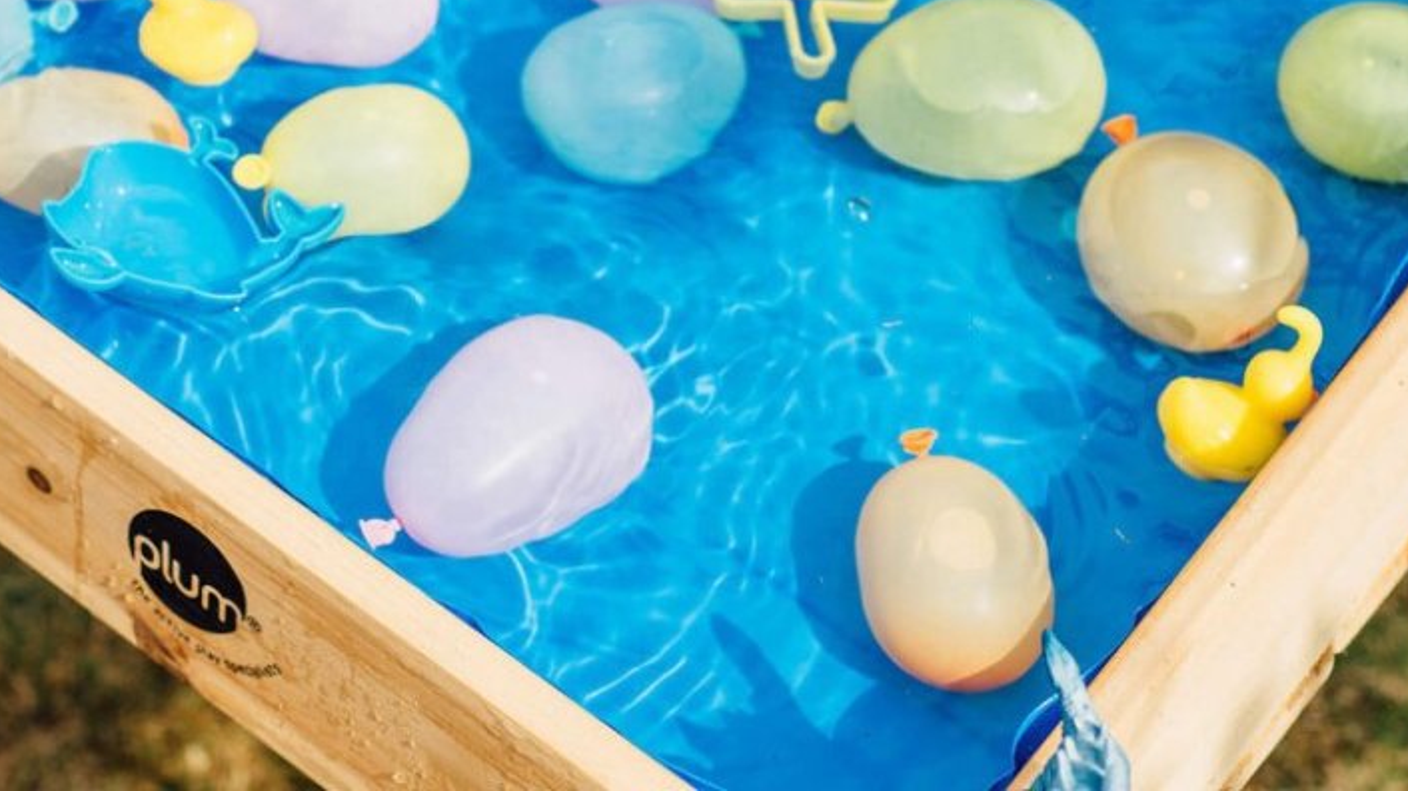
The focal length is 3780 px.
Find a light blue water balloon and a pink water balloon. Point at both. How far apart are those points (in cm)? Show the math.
Light blue water balloon: at (634, 88), depth ≈ 149.6 cm
Pink water balloon: at (518, 438), depth ≈ 140.0 cm
Difference in the image plane ≈ 13.4 cm
Depth difference = 149.6 − 140.0 = 9.6 cm
Straight-line distance = √(difference in the image plane² + depth difference²) = √(13.4² + 9.6²) = 16.5 cm
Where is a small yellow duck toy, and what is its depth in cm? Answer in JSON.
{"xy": [1243, 408], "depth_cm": 140.6}
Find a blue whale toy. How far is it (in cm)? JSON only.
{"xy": [174, 224], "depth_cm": 146.7}
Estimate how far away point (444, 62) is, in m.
1.556
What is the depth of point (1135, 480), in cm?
142.9
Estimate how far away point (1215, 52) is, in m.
1.556
